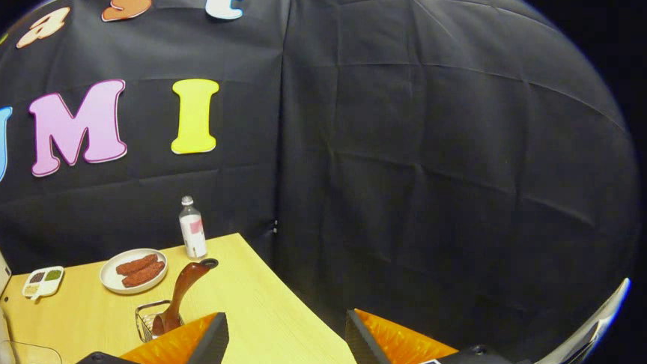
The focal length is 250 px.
Work out which of pixel (268, 336) and pixel (450, 213) is closer to the camera. Pixel (268, 336).
Along the viewing direction, how far away is pixel (361, 98)? 83.4 cm.
Who's closer to the camera, pixel (250, 259) or pixel (359, 73)? Pixel (250, 259).
I'd like the distance from the camera to pixel (171, 168). 75.4 cm.
Along the viewing direction, how far away is pixel (395, 96)? 75.4 cm.
Could you tell me how far apart pixel (361, 98) and pixel (250, 259) really are? 71.8 cm.
